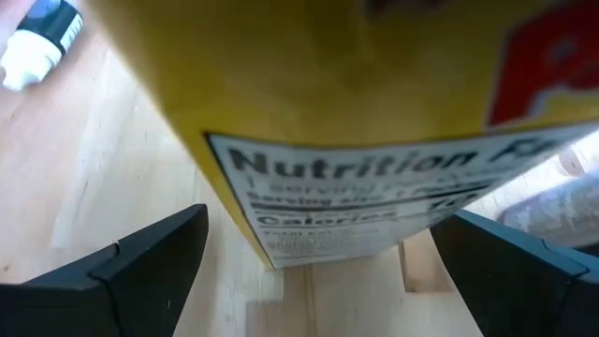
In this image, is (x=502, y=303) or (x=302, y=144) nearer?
(x=302, y=144)

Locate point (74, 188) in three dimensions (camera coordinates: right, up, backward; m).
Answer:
(-0.090, -0.009, -0.122)

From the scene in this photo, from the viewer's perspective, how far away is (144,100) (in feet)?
0.461

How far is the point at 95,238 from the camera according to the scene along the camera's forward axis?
0.114 m

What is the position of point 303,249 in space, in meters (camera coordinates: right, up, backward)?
(0.002, -0.024, -0.090)

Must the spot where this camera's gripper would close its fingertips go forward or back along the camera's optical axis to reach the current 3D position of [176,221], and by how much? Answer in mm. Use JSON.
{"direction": "back", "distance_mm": 21}

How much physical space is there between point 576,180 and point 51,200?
0.181 meters

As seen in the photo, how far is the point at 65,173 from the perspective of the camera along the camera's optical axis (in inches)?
4.89

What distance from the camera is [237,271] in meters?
0.111

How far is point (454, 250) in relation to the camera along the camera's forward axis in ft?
0.308

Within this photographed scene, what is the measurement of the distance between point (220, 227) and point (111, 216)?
4.3 cm

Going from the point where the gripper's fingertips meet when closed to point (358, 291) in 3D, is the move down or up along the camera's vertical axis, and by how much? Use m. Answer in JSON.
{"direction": "down", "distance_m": 0.026}

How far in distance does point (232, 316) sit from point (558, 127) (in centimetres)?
10.3

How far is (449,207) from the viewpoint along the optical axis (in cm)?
6.8

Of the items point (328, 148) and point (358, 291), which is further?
point (358, 291)

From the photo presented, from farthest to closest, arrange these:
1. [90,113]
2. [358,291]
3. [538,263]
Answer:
[90,113], [358,291], [538,263]

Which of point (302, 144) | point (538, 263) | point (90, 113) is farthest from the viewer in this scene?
point (90, 113)

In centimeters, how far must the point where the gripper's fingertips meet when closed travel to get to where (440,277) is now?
4.8

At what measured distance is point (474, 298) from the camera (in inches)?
3.40

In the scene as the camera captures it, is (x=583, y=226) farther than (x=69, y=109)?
No

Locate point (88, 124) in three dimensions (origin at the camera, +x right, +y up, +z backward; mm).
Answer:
(-93, 19, -134)

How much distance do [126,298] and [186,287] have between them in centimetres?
2.9

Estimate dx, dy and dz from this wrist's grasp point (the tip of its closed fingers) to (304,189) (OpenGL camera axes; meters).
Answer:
(-0.009, 0.015, 0.056)

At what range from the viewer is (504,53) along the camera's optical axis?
0.108 feet

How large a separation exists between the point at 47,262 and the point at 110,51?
4.01 inches

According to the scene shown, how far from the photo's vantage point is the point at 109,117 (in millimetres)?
136

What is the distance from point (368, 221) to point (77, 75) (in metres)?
0.154
